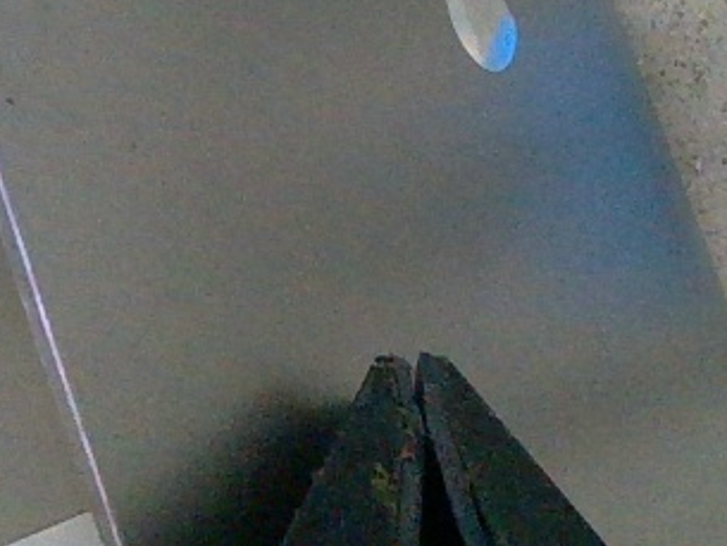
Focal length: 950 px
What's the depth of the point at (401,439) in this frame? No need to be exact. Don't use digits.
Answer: Three inches
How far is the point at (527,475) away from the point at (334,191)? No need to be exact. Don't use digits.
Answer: Two inches
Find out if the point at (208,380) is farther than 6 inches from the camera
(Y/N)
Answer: N
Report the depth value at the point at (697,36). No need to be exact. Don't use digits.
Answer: Eleven inches
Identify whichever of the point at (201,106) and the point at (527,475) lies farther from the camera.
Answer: The point at (201,106)
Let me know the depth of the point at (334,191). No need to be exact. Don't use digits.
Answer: Five inches
